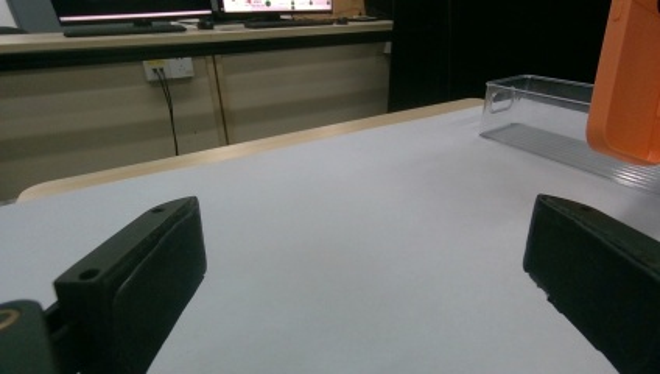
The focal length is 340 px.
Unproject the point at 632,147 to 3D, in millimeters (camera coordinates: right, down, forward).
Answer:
(209, -28, 232)

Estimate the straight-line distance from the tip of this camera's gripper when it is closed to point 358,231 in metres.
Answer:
0.172

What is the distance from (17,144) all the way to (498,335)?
5.003ft

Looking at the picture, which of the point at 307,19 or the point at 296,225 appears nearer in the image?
the point at 296,225

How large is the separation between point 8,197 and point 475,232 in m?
1.563

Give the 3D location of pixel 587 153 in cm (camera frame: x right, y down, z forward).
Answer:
(28.0, -3.7, 36.6)

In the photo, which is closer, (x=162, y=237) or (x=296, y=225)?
(x=162, y=237)

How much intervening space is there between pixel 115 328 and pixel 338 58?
176.4cm

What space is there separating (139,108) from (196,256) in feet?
4.712

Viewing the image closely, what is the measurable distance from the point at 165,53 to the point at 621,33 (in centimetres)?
103.0

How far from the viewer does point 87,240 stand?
0.276 m

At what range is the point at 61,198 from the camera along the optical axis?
1.099ft

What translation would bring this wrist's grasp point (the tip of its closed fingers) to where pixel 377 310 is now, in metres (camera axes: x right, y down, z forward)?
(0.020, 0.070, 0.098)

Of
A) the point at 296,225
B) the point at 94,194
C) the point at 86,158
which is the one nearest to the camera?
the point at 296,225

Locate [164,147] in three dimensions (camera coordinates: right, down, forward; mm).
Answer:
(-693, -167, 1402)

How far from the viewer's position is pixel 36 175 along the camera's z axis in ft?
3.971

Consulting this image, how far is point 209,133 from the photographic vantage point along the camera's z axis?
1.494 meters

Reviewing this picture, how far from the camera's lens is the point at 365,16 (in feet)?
6.002

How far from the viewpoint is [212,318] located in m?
0.208

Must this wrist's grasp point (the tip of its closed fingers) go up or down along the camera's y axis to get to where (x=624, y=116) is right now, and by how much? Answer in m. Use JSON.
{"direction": "up", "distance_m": 0.056}

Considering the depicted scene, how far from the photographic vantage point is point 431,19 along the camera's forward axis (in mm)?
1343

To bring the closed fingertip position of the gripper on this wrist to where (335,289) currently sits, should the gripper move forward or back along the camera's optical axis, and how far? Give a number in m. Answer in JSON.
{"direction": "forward", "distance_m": 0.115}

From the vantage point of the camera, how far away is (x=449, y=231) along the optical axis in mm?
281

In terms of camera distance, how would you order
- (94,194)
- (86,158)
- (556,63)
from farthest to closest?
(86,158)
(556,63)
(94,194)

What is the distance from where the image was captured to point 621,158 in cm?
23.5

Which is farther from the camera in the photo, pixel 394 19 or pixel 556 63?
pixel 394 19
